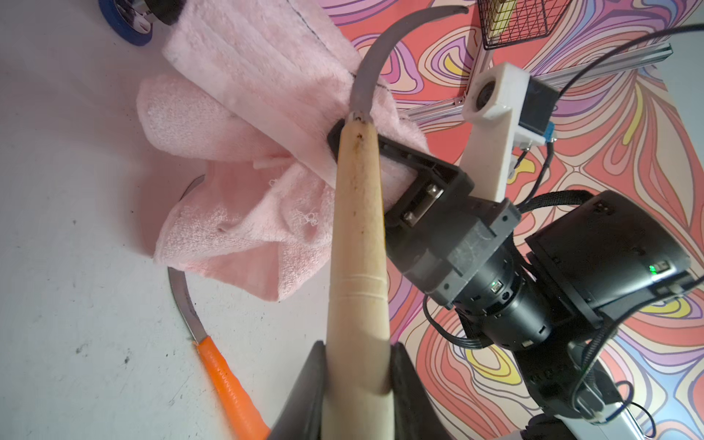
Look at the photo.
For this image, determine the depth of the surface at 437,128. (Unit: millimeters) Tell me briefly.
The surface at 437,128 is at a depth of 803 mm.
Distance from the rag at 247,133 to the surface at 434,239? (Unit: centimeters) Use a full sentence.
The surface at 434,239 and the rag at 247,133 are 12.7 cm apart.
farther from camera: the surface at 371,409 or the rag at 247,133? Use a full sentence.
Between the surface at 371,409 and the rag at 247,133, the more distant from the lens is the rag at 247,133.
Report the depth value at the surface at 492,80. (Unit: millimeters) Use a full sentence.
The camera is separated from the surface at 492,80 by 167 mm.
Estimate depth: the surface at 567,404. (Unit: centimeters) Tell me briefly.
The depth of the surface at 567,404 is 17.5 cm.
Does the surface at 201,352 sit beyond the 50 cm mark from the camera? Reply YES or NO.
NO.
